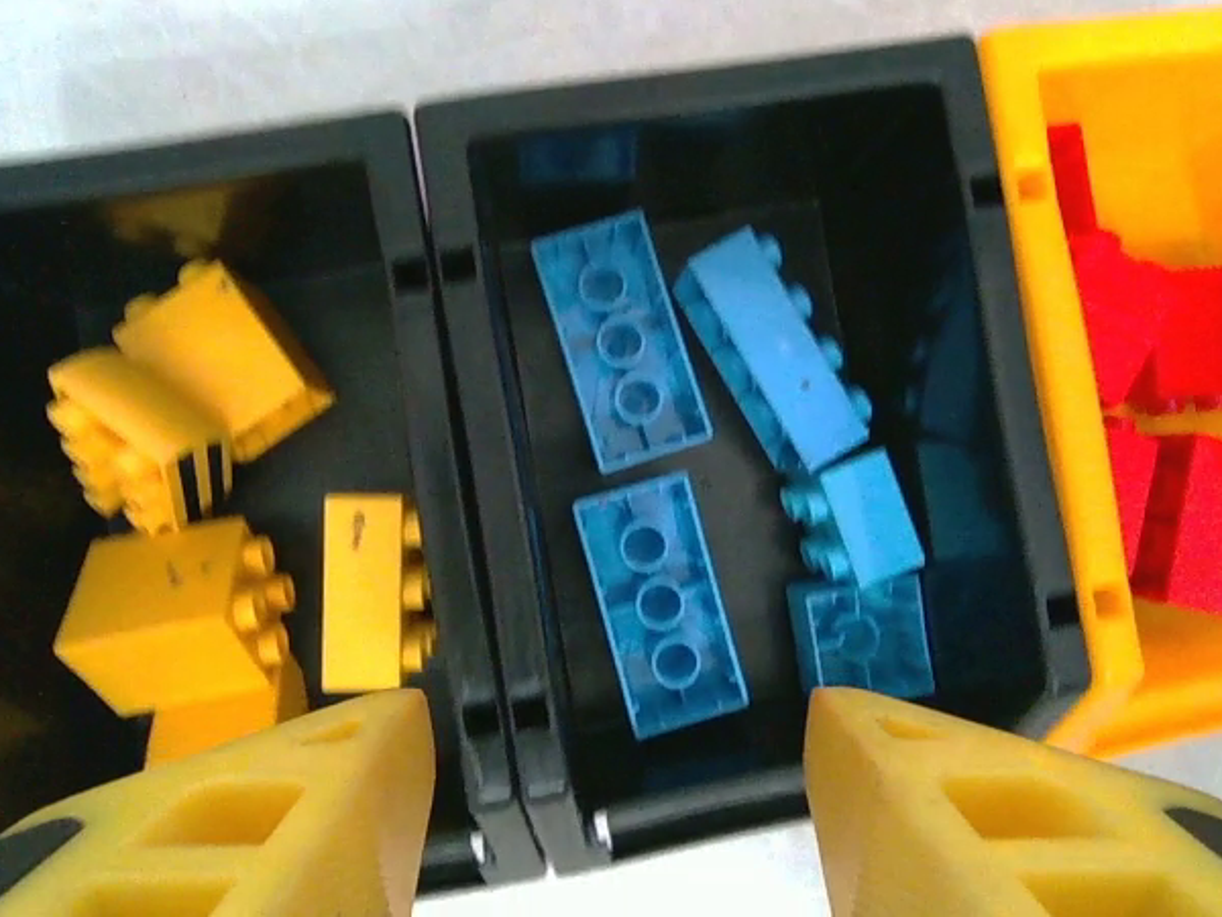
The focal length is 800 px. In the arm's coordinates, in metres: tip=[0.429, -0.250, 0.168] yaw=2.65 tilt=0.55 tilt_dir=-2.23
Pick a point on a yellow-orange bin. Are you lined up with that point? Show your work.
Yellow-orange bin: pixel (1021, 143)
Where the gripper would land: (566, 595)
Gap right in the picture ≈ 0.092 m
Gap up in the picture ≈ 0.101 m
Picture right, in the arm's axes = (cos(yaw), sin(yaw)) = (cos(2.65), sin(2.65)) = (-0.882, 0.472)
Picture up, in the arm's axes = (-sin(yaw), cos(yaw)) = (-0.472, -0.882)
Move = gap right × picture right + gap up × picture up = 0.092 × (-0.882, 0.472) + 0.101 × (-0.472, -0.882) = (-0.129, -0.046) m
Target = tip + move = (0.429, -0.250) + (-0.129, -0.046) = (0.300, -0.296) m
Distance to move = √((-0.129)² + (-0.046)²) = 0.137 m
Lined up (within 0.02 m)? 0.137 ≥ 0.02, so no
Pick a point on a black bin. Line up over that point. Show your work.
Black bin: pixel (685, 102)
Where the gripper would land: (566, 595)
Gap right in the picture ≈ 0.021 m
Gap up in the picture ≈ 0.108 m
Picture right, in the arm's axes = (cos(yaw), sin(yaw)) = (cos(2.65), sin(2.65)) = (-0.882, 0.472)
Picture up, in the arm's axes = (-sin(yaw), cos(yaw)) = (-0.472, -0.882)
Move = gap right × picture right + gap up × picture up = 0.021 × (-0.882, 0.472) + 0.108 × (-0.472, -0.882) = (-0.069, -0.085) m
Target = tip + move = (0.429, -0.250) + (-0.069, -0.085) = (0.360, -0.335) m
Distance to move = √((-0.069)² + (-0.085)²) = 0.109 m
Already lined up (within 0.02 m)? 0.109 ≥ 0.02, so no
